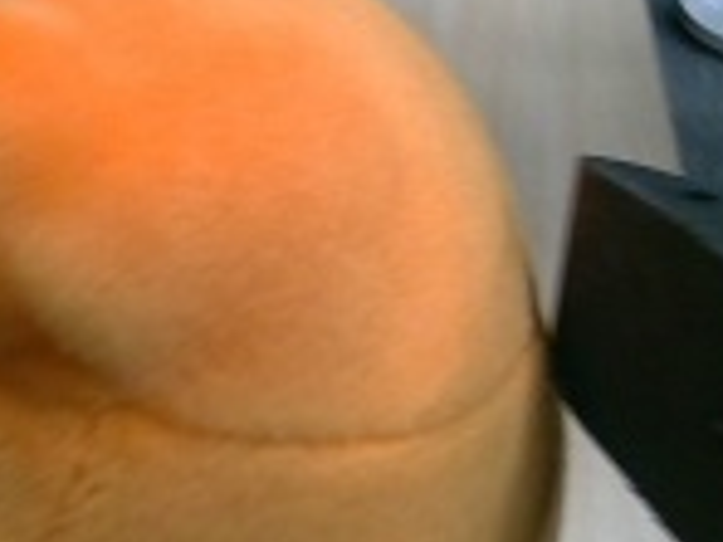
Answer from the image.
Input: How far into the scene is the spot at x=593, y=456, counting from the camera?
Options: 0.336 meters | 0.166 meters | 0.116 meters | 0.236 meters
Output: 0.236 meters
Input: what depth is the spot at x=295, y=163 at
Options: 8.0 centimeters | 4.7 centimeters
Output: 8.0 centimeters
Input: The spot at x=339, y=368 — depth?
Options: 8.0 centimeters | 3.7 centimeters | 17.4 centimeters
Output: 8.0 centimeters
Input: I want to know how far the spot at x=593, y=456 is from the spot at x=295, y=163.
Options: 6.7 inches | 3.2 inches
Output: 6.7 inches
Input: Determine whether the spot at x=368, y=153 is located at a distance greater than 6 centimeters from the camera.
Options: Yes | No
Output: Yes
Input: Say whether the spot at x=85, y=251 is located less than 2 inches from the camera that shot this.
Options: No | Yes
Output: No
